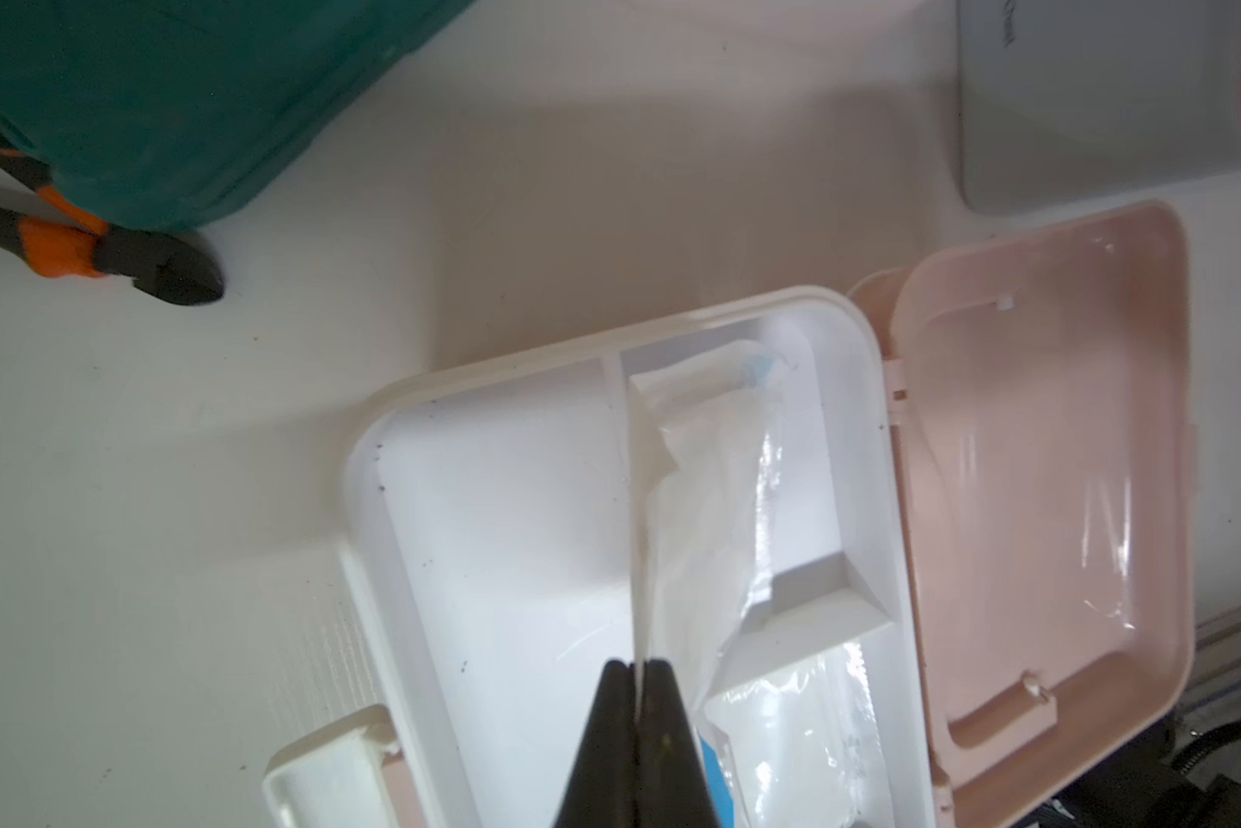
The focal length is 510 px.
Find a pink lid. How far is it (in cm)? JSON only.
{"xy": [1032, 334], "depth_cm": 21.1}
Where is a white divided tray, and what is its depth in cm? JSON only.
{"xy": [485, 475], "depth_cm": 15.0}
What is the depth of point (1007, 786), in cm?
21.9
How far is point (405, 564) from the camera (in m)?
0.150
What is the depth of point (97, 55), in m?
0.160
